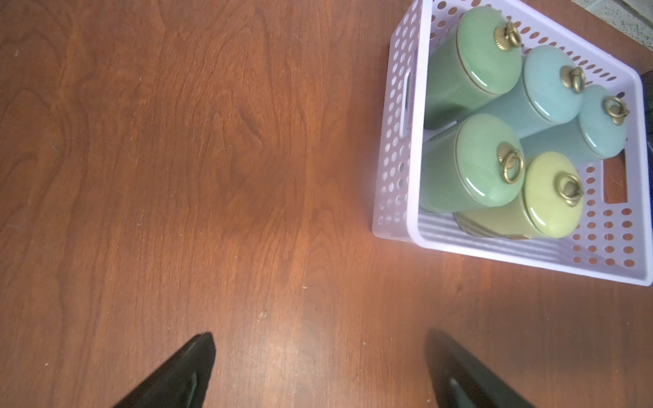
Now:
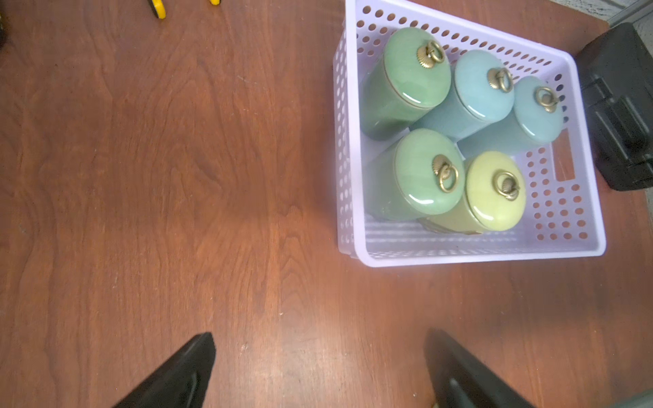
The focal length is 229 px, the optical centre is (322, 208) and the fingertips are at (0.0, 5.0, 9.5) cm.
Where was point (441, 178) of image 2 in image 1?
[505, 166]
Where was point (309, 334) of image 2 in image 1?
[330, 315]
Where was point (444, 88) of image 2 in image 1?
[513, 77]
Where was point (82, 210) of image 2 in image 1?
[117, 138]
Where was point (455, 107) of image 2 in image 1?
[519, 102]
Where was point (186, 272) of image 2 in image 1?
[214, 224]
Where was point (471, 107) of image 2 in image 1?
[537, 103]
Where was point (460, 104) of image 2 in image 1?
[525, 99]
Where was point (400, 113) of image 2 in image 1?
[462, 97]
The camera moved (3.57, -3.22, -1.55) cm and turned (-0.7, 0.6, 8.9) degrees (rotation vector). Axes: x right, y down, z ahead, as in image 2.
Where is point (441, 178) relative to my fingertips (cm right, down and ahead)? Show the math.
In image 1: (505, 166)
Lens distortion: small
Without the rotation = (505, 166) rotated by (0.7, -0.6, -8.9) degrees = (493, 136)
Disparity in x = 493 - 441 = 52 px
Pixels from centre = 493 - 322 = 171 px
Depth = (focal length * move right - pixels from centre * move ahead) / disparity = (229 * 3.57 - 171 * (-1.55)) / 52 = (817.53 - (-265.05)) / 52 = 1082.58 / 52 = 20.8 cm
Right of the camera = (x - centre x) * depth / focal length = (441 - 322) * 20.8 / 229 = 10.8 cm
Down from the camera = (y - centre y) * depth / focal length = (178 - 208) * 20.8 / 229 = -2.7 cm
From the fingertips = (right, down, depth) - fingertips = (10.8, -2.7, 20.8) - (0.0, 5.0, 9.5) = (10.8, -7.7, 11.3) cm
Between the fingers? no
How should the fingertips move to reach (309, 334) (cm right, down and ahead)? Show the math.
In image 1: (330, 315)
Lens distortion: small
Without the rotation = (330, 315) rotated by (0.7, -0.6, -8.9) degrees = (344, 309)
Disparity in x = 344 - 309 = 35 px
Pixels from centre = 344 - 322 = 22 px
Depth = (focal length * move right - pixels from centre * move ahead) / disparity = (229 * 3.57 - 22 * (-1.55)) / 35 = (817.53 - (-34.1)) / 35 = 851.63 / 35 = 24.3 cm
Right of the camera ~ -1.4 cm
Down from the camera ~ 12.6 cm
From the fingertips = (right, down, depth) - fingertips = (-1.4, 12.6, 24.3) - (0.0, 5.0, 9.5) = (-1.4, 7.6, 14.8) cm
Between the fingers? no
